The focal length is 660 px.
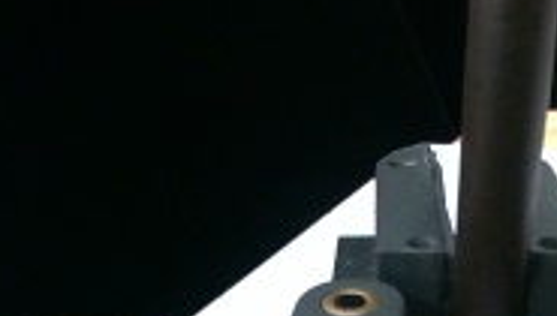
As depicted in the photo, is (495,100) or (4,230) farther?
(4,230)

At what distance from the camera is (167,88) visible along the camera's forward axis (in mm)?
1232

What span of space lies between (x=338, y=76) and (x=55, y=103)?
53.3 cm

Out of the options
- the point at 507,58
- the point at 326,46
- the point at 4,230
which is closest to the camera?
the point at 507,58

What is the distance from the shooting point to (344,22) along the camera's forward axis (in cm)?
137.1

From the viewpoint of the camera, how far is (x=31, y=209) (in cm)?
116.5

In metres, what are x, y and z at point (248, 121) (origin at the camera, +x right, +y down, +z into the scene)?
(-0.050, -0.067, 1.301)

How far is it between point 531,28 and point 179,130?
1.20 meters

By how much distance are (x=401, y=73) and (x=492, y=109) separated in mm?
1408

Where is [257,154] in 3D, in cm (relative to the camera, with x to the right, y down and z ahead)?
(-3.4, -0.4, 131.6)

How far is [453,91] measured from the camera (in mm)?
1512

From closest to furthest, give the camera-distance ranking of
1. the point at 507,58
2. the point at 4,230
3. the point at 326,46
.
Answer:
the point at 507,58
the point at 4,230
the point at 326,46

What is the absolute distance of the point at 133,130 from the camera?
1216 millimetres

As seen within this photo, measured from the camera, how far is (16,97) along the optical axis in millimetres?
1137

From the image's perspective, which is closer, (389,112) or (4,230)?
(4,230)

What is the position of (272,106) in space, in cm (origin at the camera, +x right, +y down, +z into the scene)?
(-0.4, -9.8, 132.1)

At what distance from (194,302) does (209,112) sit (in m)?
0.36

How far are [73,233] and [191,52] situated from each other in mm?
373

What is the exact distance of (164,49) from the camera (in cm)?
122.1

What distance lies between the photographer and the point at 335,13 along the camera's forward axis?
1.36 meters

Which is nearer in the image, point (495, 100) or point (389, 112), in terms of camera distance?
point (495, 100)

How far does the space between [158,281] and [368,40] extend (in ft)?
2.12

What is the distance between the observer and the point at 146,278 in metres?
1.25
